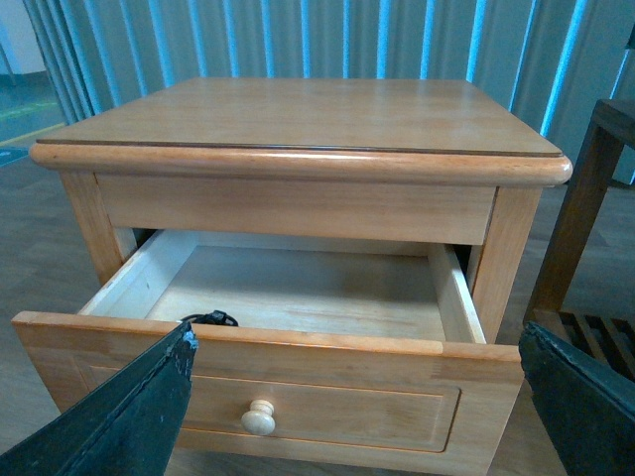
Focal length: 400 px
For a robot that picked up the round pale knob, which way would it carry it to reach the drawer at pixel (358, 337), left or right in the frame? Right
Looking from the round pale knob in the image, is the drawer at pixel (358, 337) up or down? Up
